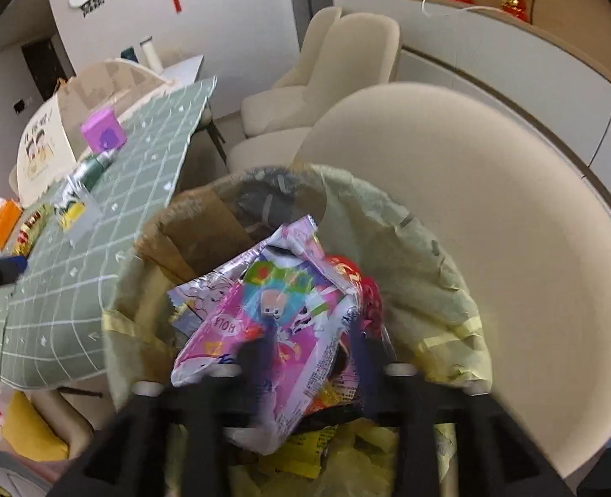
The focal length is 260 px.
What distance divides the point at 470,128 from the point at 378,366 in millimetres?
143

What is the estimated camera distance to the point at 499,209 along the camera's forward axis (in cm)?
11.7

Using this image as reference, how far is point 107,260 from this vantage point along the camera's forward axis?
0.780 feet

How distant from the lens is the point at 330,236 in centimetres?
19.7

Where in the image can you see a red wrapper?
[365,293]

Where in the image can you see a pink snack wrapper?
(268, 322)

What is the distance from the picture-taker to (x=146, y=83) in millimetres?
579

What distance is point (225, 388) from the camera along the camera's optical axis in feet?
0.228

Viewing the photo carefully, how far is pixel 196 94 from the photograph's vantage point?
1.615ft

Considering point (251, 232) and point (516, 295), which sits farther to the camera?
point (251, 232)

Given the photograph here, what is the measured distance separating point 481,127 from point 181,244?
196mm

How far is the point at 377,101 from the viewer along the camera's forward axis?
0.166m

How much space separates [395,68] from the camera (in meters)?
0.488

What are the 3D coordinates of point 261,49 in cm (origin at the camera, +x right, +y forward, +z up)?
(-35.9, 159.5, 157.2)

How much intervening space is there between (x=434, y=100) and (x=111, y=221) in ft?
1.234

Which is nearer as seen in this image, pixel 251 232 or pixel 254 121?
pixel 251 232

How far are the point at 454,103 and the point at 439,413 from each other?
170mm

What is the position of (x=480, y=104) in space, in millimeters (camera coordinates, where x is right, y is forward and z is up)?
(113, 122, 95)

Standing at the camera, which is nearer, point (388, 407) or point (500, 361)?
point (388, 407)
